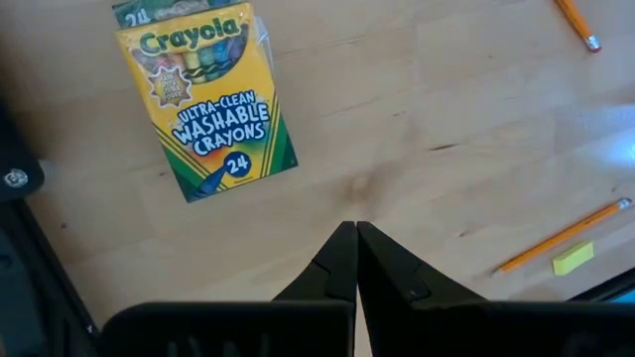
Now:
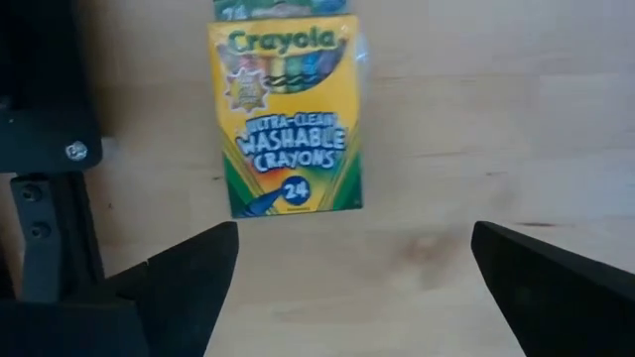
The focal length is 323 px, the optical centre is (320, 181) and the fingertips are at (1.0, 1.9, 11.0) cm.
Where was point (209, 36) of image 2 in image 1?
[120, 43]
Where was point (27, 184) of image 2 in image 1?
out of view
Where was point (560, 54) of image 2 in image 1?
[425, 5]
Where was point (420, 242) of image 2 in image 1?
[354, 184]
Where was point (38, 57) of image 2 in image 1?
out of view
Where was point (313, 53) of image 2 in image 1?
[220, 41]
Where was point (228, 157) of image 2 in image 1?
[169, 149]
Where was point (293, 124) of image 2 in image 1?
[220, 108]
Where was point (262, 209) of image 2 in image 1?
[213, 188]
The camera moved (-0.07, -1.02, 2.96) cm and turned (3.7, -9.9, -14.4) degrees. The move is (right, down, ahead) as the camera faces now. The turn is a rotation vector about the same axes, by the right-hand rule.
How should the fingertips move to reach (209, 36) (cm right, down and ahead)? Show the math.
In image 1: (120, 43)
Lens distortion: small, but there's too little parallax to triangulate reliably
Estimated depth ≈ 14.8 cm
Right of the camera = (x - centre x) * depth / focal length = (209 - 320) * 14.8 / 323 = -5.1 cm
Down from the camera = (y - centre y) * depth / focal length = (36 - 181) * 14.8 / 323 = -6.6 cm
From the fingertips = (right, down, depth) - fingertips = (-5.1, -6.6, 14.8) - (1.0, 1.9, 11.0) = (-6.1, -8.5, 3.8) cm
Would closing now pinch that exact spot? no
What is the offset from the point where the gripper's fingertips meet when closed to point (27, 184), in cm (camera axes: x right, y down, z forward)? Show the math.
In image 1: out of view, so can't triangulate
Estimated depth ≈ 16.1 cm
Right of the camera ≈ -14.8 cm
Down from the camera ≈ 0.2 cm
From the fingertips = (right, down, depth) - fingertips = (-14.8, 0.2, 16.1) - (1.0, 1.9, 11.0) = (-15.8, -1.7, 5.1) cm
Would closing now pinch that exact spot? no
